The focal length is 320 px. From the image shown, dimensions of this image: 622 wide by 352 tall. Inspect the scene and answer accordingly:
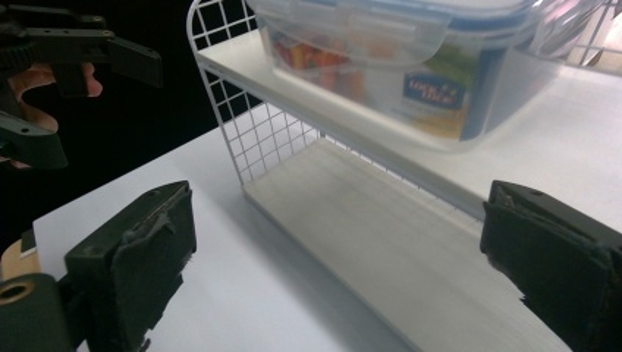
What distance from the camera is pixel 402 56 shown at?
147 millimetres

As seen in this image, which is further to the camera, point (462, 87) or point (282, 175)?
point (282, 175)

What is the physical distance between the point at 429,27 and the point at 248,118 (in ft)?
1.655

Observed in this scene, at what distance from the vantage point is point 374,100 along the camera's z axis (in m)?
0.181

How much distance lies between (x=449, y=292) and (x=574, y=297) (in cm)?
25.8

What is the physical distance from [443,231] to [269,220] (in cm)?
20.8

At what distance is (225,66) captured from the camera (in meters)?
0.284

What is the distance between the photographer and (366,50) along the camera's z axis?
0.163m

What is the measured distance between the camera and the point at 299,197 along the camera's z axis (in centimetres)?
41.4

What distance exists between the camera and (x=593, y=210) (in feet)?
0.416

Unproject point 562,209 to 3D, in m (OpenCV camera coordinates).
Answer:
(0.058, 0.008, 0.072)

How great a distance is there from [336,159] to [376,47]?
0.306 meters

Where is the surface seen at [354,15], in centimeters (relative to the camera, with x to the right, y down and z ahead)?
(2.1, -7.9, 15.6)

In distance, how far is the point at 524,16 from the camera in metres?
0.119

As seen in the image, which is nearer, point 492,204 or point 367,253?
point 492,204

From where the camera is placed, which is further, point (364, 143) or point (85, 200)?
point (85, 200)

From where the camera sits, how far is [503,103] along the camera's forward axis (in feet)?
0.509

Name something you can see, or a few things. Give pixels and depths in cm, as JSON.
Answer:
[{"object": "wooden base board", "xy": [410, 242], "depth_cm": 34.2}]
